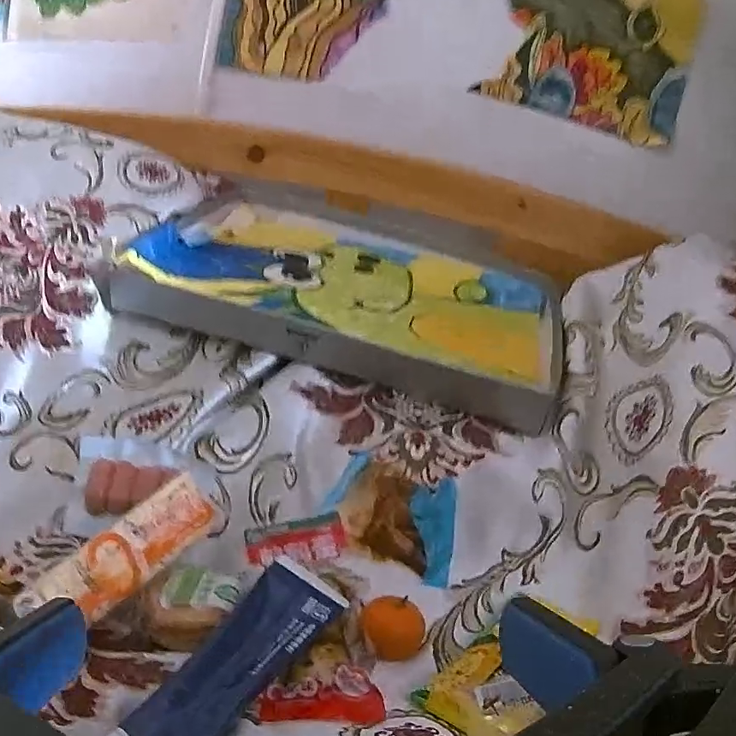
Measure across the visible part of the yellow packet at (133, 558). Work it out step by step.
Real size ≈ 3.4 cm
Edge pixels: (109, 528), (149, 579)
Apparent size = √((149 - 109)² + (579 - 528)²) = 65 px
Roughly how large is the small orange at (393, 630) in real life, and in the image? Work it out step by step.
Real size ≈ 3.5 cm
Edge pixels: (393, 596), (393, 661)
Apparent size = 661 - 596 = 65 px
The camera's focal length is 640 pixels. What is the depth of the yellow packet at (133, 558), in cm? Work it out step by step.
Distance = focal length · real size / apparent size = 640 · 3.4 / 65 = 33.5 cm
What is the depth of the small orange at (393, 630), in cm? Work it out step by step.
Distance = focal length · real size / apparent size = 640 · 3.5 / 65 = 34.5 cm
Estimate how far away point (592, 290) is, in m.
0.534
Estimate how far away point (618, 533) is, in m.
0.370
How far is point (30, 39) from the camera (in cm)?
67.3
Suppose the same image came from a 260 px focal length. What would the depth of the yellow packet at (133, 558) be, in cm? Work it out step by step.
Distance = focal length · real size / apparent size = 260 · 3.4 / 65 = 13.6 cm
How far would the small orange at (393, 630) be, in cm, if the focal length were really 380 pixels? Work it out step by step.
Distance = focal length · real size / apparent size = 380 · 3.5 / 65 = 20.5 cm
